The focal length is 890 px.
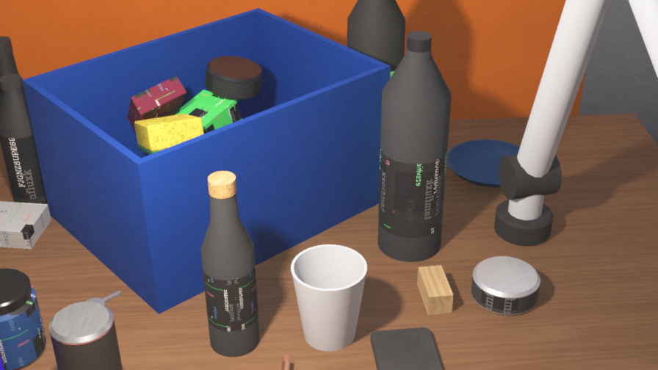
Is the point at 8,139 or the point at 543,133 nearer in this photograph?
the point at 543,133

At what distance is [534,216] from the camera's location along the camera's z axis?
48.82 inches

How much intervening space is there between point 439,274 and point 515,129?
0.476 meters

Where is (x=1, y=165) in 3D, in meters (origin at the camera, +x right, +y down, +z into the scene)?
(-0.530, -0.031, 1.446)

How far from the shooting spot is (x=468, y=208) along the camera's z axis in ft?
4.361

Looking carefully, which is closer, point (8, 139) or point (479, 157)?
point (8, 139)

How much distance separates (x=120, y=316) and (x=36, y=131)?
30.0cm

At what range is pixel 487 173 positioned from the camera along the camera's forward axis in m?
1.407

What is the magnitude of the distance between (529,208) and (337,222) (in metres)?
0.272

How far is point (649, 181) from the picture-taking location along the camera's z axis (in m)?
1.391

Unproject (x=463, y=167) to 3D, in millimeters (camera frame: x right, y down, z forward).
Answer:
(213, -29, 1421)

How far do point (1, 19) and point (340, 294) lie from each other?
106.5 cm

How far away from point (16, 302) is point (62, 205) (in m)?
0.278

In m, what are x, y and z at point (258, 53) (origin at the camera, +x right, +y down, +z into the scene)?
(-0.114, -0.213, 1.454)

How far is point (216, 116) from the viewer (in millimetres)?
1286

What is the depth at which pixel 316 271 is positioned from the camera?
1087mm

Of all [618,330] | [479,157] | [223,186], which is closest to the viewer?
[223,186]

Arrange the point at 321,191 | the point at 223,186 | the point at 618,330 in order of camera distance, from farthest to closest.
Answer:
1. the point at 321,191
2. the point at 618,330
3. the point at 223,186

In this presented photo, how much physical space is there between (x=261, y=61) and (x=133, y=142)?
253 mm

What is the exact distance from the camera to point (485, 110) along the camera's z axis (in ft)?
6.231

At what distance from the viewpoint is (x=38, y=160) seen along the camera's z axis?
1310 millimetres

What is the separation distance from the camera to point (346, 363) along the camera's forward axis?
105.2 centimetres

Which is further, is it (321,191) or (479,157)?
(479,157)
